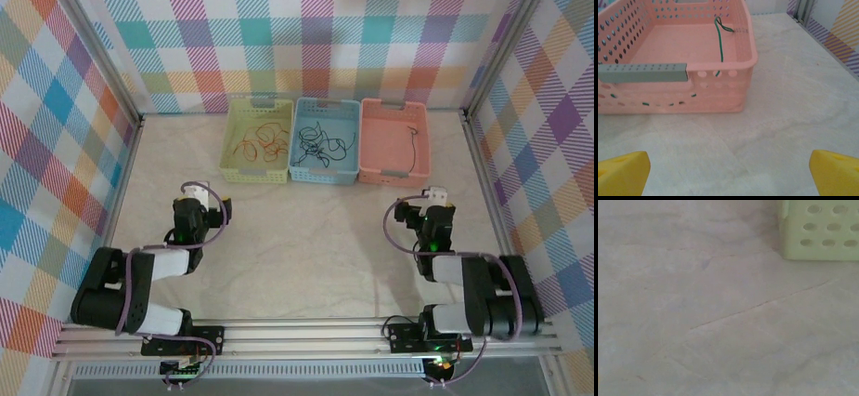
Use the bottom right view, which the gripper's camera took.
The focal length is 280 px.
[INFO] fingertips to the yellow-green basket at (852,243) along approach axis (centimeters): 10.4
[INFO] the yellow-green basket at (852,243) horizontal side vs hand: right
